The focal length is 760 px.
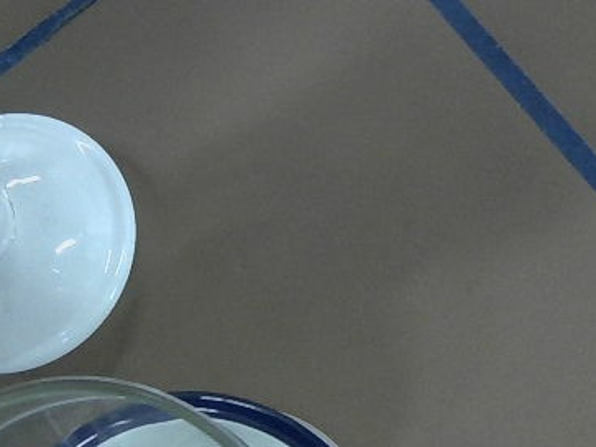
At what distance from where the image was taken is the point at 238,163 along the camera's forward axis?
12.47 inches

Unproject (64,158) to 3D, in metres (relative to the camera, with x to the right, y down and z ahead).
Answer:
(-0.096, -0.027, 0.310)

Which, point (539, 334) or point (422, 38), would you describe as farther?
point (422, 38)

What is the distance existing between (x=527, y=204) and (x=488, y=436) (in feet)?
0.295

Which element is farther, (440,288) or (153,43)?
(153,43)

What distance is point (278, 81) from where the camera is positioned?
32.3 cm

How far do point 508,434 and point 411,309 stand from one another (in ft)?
0.189

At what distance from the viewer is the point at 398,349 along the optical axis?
294mm

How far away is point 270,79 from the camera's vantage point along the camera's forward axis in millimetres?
323

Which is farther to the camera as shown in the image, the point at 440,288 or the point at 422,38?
the point at 422,38

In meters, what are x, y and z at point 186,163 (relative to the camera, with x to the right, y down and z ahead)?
(-0.047, -0.025, 0.319)

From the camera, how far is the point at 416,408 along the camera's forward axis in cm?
28.9

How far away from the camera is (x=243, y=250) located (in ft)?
1.013

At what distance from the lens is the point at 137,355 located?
0.999 feet

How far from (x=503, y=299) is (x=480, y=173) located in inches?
2.00

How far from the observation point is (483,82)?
0.313m

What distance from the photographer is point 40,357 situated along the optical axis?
29.8 centimetres

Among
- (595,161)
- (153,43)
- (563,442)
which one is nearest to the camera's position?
(563,442)

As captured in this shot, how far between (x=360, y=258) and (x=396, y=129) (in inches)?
2.18

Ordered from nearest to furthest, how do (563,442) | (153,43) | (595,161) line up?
1. (563,442)
2. (595,161)
3. (153,43)

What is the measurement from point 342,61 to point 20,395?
18.3 centimetres

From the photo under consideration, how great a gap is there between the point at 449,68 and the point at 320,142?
0.060 m

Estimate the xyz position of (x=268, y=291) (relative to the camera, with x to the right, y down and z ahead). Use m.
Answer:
(-0.012, 0.027, 0.304)
